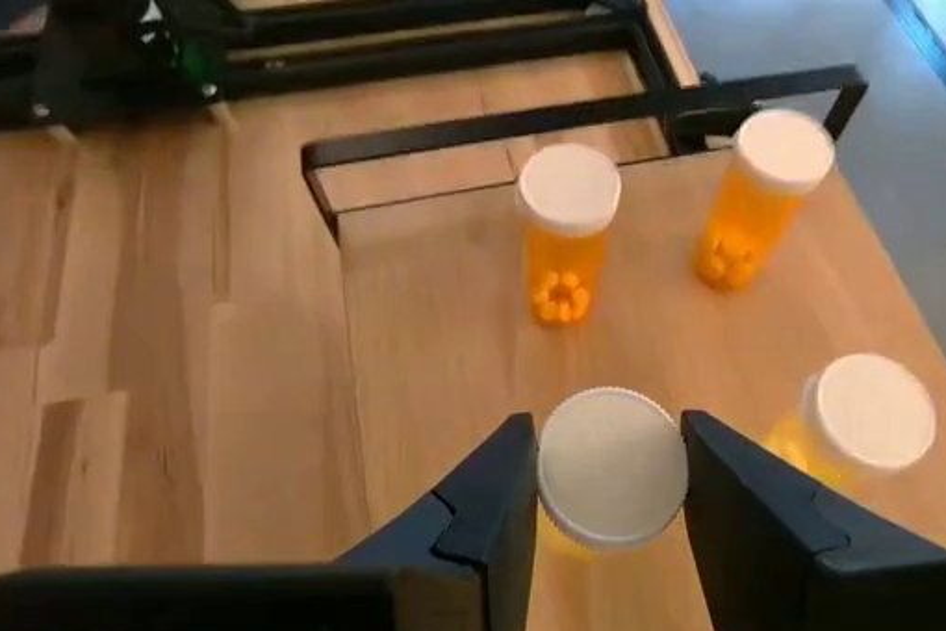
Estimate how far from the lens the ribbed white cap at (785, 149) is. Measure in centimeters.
16.2 centimeters

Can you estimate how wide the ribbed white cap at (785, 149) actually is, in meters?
0.027 meters

